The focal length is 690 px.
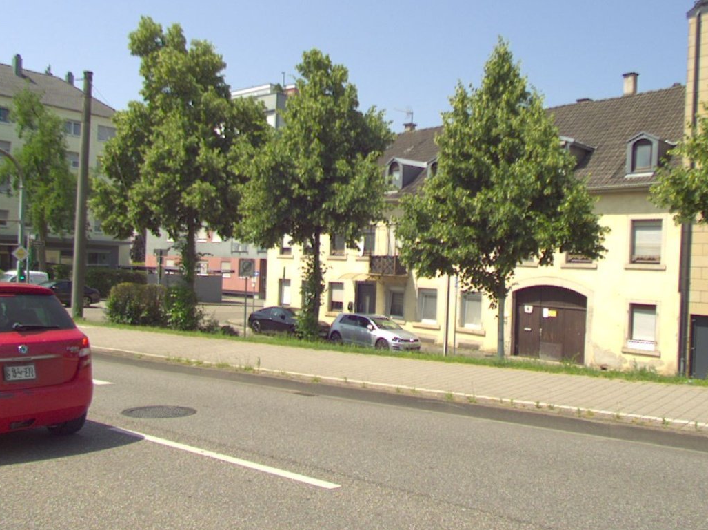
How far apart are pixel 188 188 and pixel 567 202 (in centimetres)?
1355

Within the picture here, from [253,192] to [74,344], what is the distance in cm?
1796

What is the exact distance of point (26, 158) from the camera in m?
48.9

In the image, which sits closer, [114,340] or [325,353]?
[114,340]

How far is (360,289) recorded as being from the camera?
112 ft

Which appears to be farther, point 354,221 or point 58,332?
point 354,221

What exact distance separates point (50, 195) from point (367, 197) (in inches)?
1462

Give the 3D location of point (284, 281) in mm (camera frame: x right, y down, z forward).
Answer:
(-3902, 900, 38182)

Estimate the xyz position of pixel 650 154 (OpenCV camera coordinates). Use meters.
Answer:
(11.03, -4.00, 26.03)

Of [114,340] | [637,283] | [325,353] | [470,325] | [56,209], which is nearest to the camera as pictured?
[114,340]

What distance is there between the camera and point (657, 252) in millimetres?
24000

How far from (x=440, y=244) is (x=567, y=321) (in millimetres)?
12026

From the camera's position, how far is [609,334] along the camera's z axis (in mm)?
24892

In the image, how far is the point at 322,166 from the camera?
20236mm

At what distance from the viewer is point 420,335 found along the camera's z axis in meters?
31.1

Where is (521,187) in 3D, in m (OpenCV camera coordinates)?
(3.54, -1.59, 14.65)

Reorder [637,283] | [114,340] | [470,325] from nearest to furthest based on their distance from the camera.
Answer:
[114,340], [637,283], [470,325]

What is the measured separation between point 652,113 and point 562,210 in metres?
17.1

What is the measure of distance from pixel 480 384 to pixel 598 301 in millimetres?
16577

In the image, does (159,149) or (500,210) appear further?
(159,149)

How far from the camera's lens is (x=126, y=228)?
25677mm

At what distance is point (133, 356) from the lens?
229 inches

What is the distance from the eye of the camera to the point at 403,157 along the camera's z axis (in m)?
37.2
